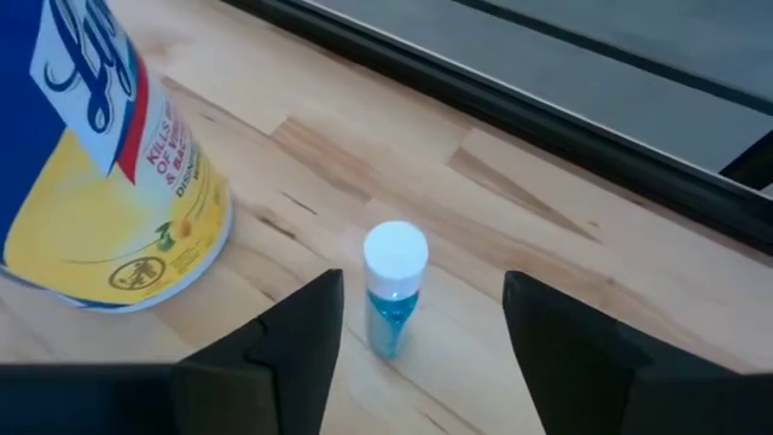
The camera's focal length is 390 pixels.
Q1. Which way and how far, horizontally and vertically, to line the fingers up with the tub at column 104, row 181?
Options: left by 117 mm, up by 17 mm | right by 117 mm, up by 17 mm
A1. left by 117 mm, up by 17 mm

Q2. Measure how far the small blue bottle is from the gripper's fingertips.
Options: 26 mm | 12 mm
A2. 26 mm

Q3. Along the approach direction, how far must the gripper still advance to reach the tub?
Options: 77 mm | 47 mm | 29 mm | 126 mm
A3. 47 mm

